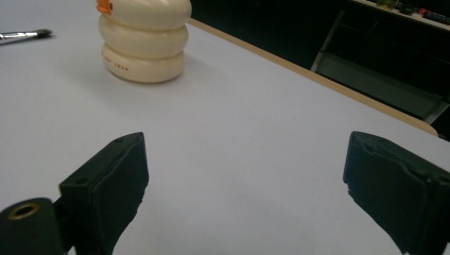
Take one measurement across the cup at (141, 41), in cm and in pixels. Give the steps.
True size ≈ 9.2 cm
Opposite edges: (104, 41), (187, 41)
Size in the image = 187 - 104 = 83 px
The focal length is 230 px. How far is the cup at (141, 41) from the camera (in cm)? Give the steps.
Distance = focal length * true size / size in the image = 230 * 9.2 / 83 = 25.5 cm
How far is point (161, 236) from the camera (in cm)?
15.2
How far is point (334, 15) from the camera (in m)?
1.386
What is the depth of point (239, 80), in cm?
35.3
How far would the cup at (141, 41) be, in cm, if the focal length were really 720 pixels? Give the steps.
Distance = focal length * true size / size in the image = 720 * 9.2 / 83 = 79.8 cm
